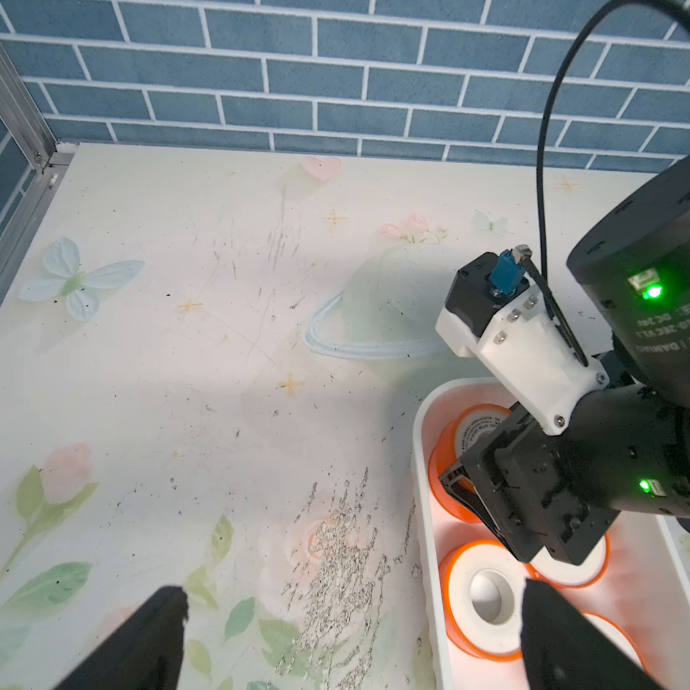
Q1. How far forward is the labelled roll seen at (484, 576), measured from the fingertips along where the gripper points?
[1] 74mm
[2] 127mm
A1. [2]

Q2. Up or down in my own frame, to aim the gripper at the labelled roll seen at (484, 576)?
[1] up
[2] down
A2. [2]

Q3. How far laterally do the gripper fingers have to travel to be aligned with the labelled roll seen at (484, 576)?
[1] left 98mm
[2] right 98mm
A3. [2]

